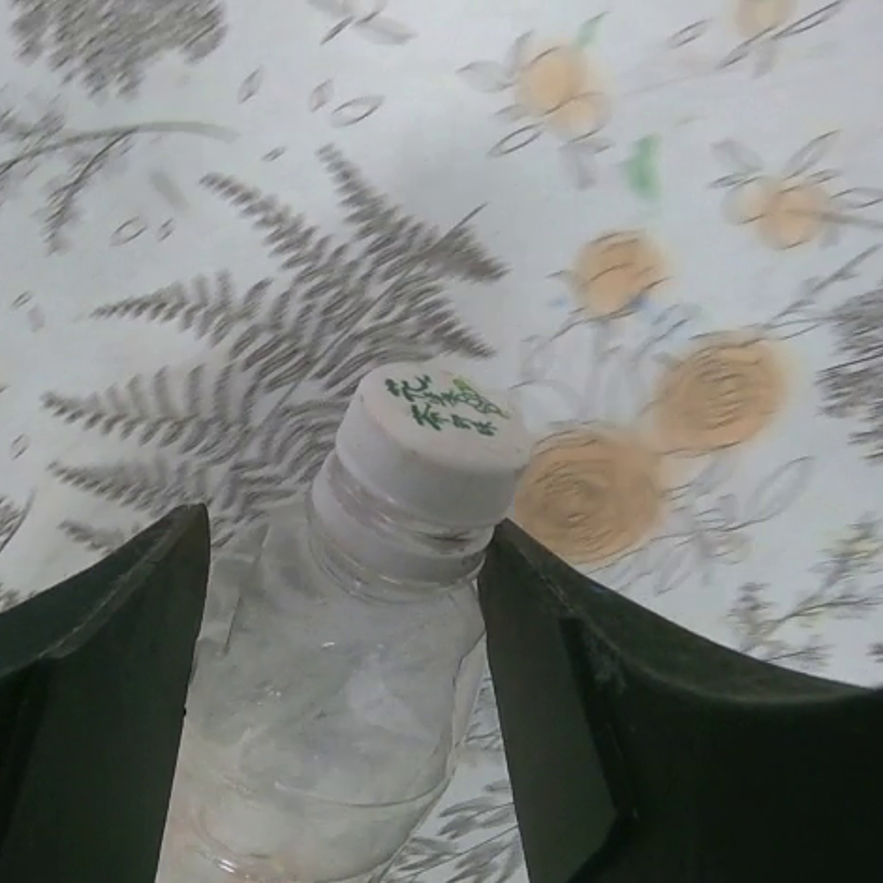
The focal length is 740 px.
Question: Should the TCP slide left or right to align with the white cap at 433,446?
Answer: Right, that's it.

